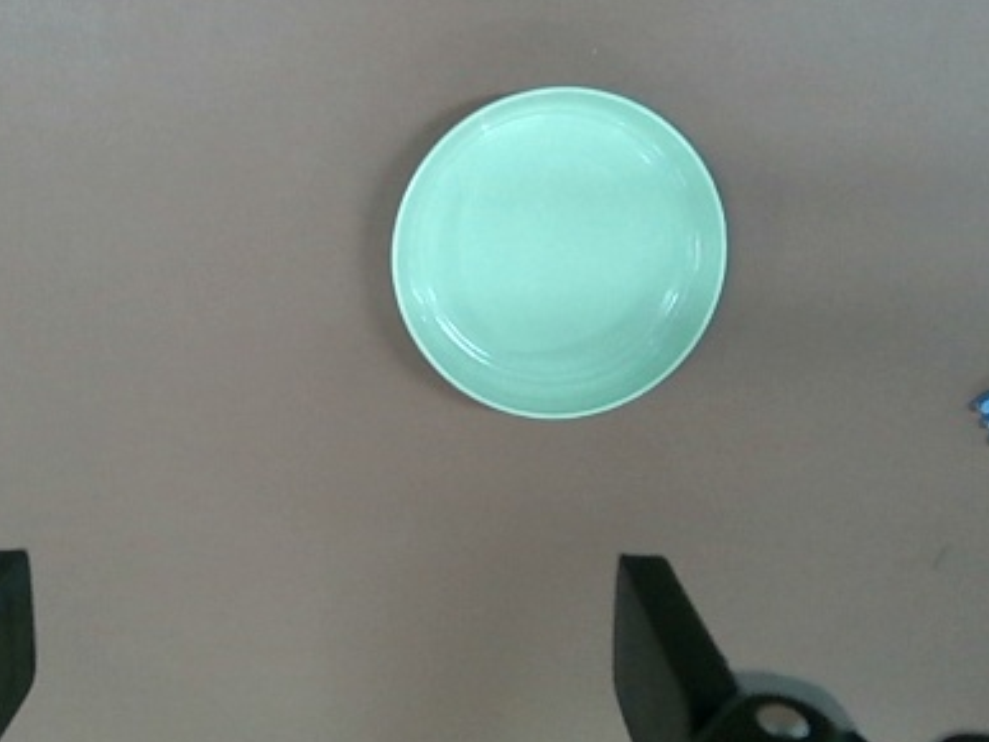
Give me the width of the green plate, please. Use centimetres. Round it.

20 centimetres

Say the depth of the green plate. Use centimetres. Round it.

61 centimetres

